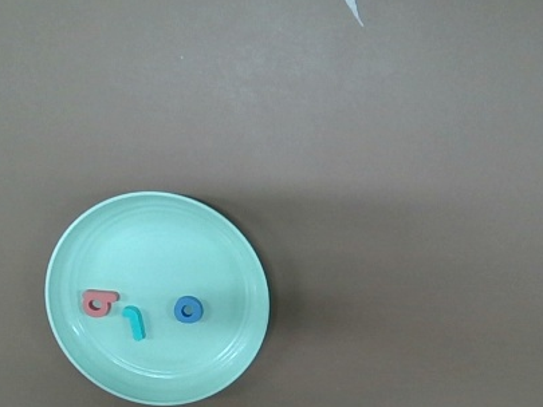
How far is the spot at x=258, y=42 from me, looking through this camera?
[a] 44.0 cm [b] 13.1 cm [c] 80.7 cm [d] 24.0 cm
a
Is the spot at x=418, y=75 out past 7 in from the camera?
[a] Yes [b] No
a
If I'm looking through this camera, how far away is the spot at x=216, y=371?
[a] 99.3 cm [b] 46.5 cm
b
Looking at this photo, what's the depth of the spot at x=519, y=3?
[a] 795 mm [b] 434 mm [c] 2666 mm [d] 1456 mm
b
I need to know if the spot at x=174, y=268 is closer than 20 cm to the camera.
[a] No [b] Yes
a
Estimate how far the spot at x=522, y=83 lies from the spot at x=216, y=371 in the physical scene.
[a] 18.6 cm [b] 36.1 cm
b
